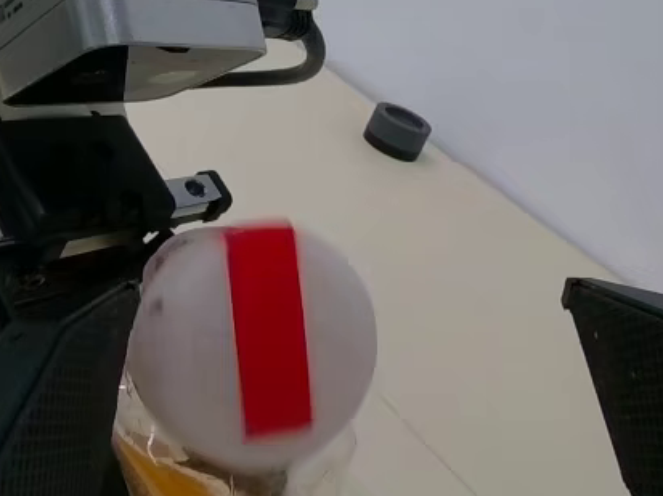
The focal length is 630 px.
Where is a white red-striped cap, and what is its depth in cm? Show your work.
Pixel: (251, 344)
Endpoints: (251, 225), (251, 469)
Span in pixels = 469 − 225 = 244 px
Actual span ≈ 4.4 cm
Distance = focal length × actual span ÷ span in pixels = 630 × 4.4 ÷ 244 = 11.4 cm
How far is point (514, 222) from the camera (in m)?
0.601
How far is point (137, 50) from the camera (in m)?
0.099
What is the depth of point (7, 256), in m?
0.134
